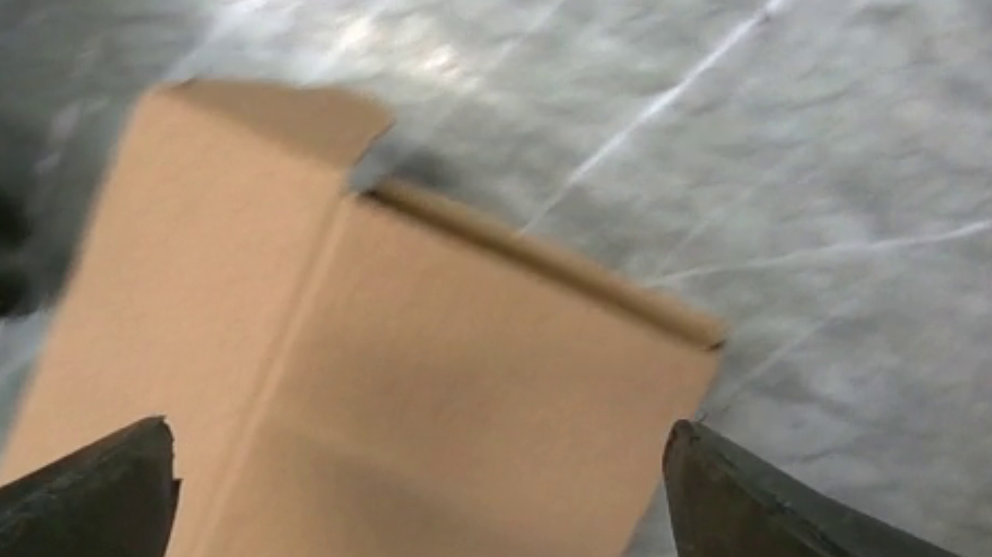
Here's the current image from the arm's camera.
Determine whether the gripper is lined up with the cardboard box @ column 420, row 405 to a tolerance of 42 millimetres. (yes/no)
yes
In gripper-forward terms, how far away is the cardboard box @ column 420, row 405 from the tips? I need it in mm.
29
